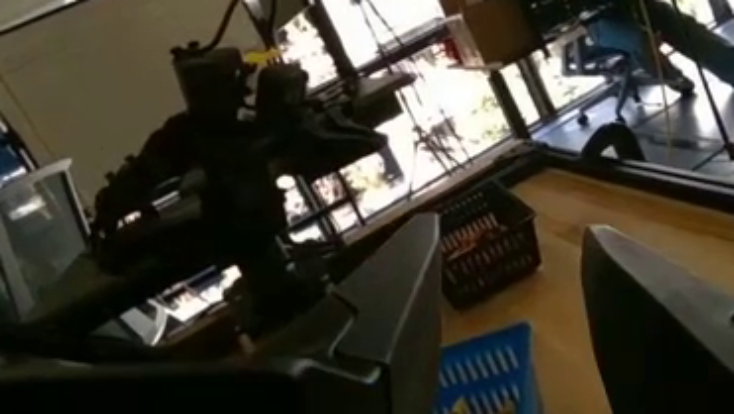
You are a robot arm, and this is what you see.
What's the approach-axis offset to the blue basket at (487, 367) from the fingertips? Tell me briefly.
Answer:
Close to 8.9 inches.
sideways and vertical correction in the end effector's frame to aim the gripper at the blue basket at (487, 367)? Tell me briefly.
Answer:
You'd move 0.1 inches right and 8.5 inches down.
